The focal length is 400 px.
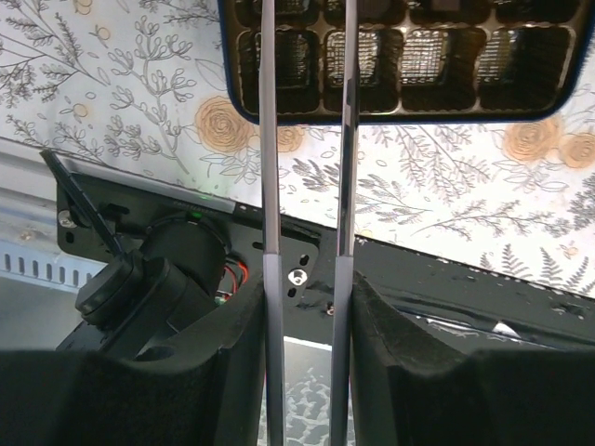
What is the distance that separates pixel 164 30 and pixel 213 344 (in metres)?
0.230

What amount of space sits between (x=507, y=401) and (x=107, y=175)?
31.3cm

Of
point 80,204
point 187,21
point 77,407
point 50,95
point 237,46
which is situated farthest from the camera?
point 80,204

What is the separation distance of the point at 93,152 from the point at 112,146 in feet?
0.051

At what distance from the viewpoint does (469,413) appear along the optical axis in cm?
4.2

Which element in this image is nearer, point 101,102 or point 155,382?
point 155,382

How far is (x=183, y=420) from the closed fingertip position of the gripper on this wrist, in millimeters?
96

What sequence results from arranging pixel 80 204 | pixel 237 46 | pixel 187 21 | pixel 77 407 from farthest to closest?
pixel 80 204 > pixel 187 21 > pixel 237 46 > pixel 77 407

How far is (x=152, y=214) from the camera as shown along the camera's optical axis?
1.005 feet

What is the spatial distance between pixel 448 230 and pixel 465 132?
3.17 inches

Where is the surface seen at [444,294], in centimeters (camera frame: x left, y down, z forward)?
(-13.0, 6.3, 34.5)

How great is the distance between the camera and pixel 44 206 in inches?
12.44

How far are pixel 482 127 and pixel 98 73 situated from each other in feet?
0.851

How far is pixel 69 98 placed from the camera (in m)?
0.273

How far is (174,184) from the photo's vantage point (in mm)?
302

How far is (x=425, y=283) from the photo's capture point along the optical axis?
0.340 metres

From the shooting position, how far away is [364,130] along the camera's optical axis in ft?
0.903

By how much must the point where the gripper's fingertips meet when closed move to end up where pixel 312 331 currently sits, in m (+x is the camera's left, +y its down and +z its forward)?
(-0.010, 0.079, 0.218)

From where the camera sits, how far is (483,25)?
0.195 meters

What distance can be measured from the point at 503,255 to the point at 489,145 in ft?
0.331

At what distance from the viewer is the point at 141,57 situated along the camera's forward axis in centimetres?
25.8

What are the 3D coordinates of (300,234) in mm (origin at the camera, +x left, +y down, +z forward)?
(-3, 9, 317)

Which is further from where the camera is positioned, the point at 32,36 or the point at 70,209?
the point at 70,209

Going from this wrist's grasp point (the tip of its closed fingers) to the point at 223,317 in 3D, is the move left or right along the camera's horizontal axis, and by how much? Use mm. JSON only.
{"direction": "left", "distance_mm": 23}

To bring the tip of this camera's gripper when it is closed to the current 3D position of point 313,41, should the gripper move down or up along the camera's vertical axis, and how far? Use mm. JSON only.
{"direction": "up", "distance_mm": 114}

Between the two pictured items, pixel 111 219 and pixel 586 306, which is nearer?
pixel 111 219

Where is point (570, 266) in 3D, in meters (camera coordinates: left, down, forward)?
(-0.233, 0.037, 0.327)
